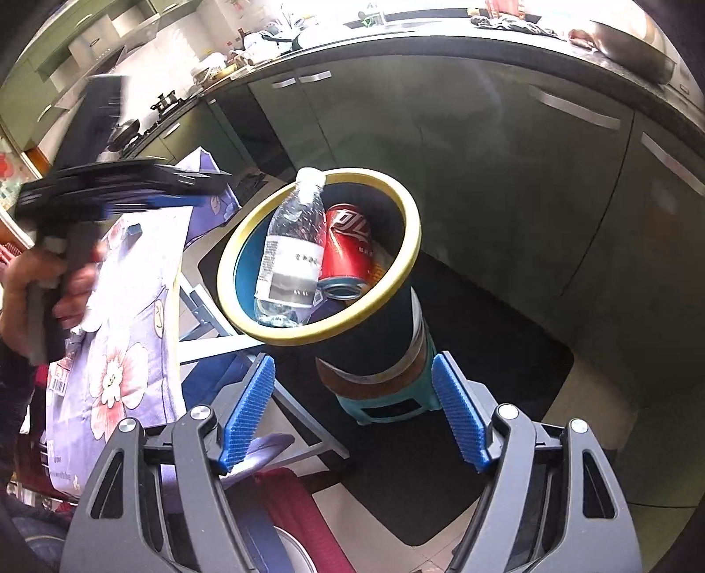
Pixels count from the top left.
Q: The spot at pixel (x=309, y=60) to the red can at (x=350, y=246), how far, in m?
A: 0.595 metres
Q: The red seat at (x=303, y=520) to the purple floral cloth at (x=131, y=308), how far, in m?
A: 0.397 metres
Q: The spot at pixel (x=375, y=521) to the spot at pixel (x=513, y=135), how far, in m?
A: 0.989 metres
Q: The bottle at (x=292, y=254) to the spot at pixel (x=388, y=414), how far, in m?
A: 0.575 metres
